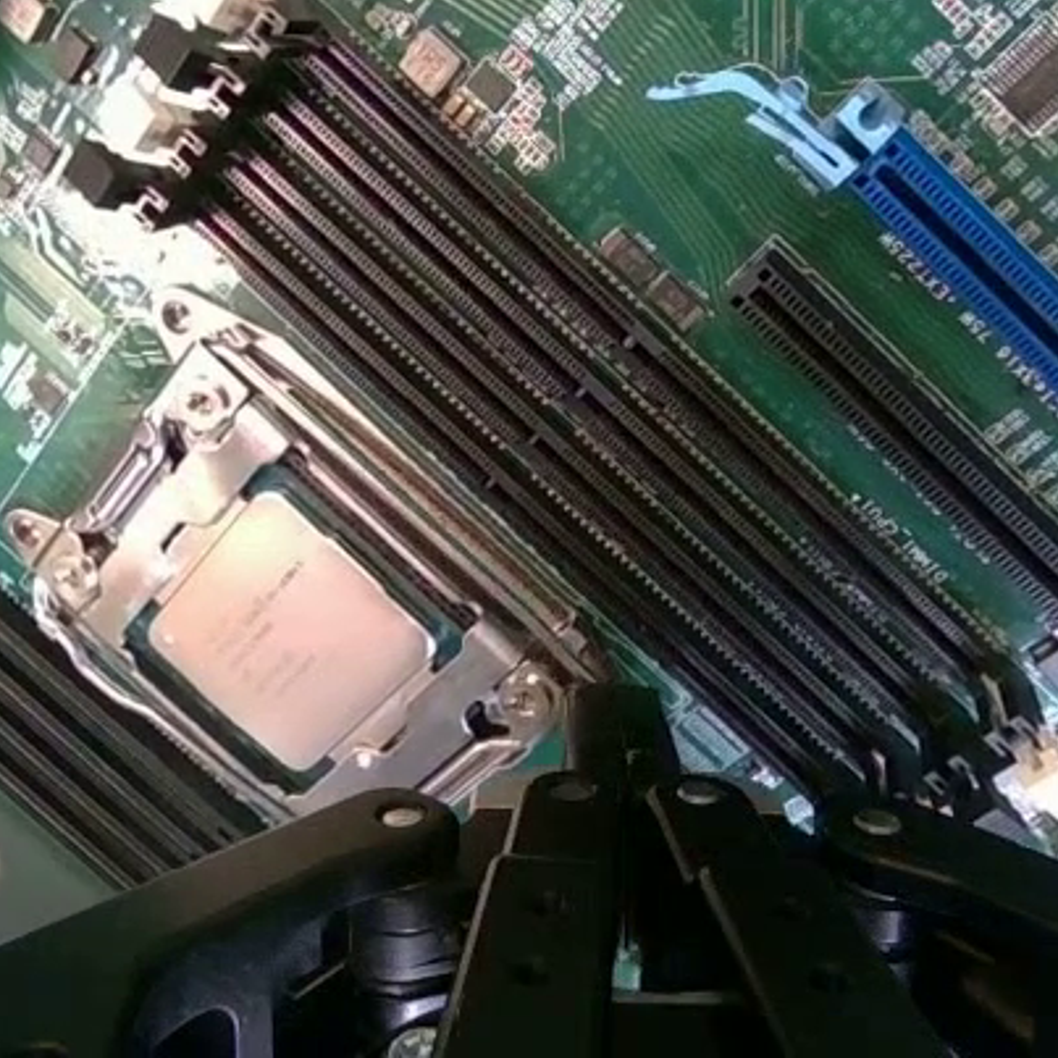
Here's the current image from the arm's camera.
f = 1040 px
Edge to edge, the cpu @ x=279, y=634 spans 41 millimetres.
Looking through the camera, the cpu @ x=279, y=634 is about 173 millimetres away.
